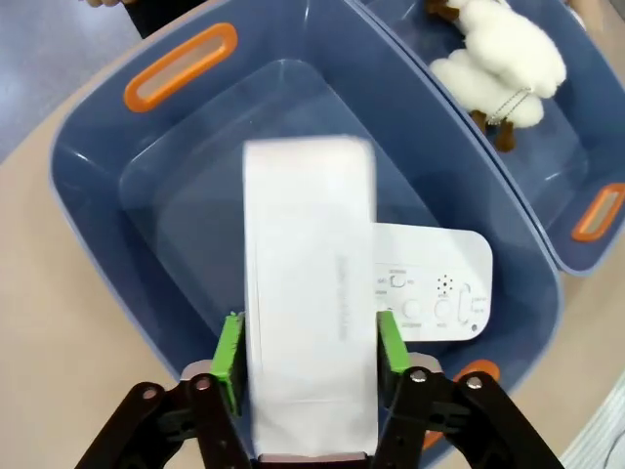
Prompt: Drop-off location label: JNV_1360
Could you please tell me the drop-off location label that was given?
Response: JNV_1360

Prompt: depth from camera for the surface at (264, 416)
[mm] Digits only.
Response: 116

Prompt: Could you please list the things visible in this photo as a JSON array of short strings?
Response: ["large blue bin with orange-rimmed handles", "second blue bin with an orange-rimmed handle", "white box-like object", "white device with buttons and a speaker grille", "fluffy white plush toys with brown feet and a bead chain", "black gripper with green fingertips", "tan tabletop"]

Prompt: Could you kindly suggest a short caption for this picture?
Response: Gripper holding a white object over a blue bin

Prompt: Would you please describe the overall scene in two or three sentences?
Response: A black gripper with green fingertips is holding a long white box-like object over a blue bin on a tan surface. A white device with buttons and a speaker grille lies in that bin. A second blue bin at the upper right contains fluffy white plush toys with brown feet.

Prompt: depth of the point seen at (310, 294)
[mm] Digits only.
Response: 122

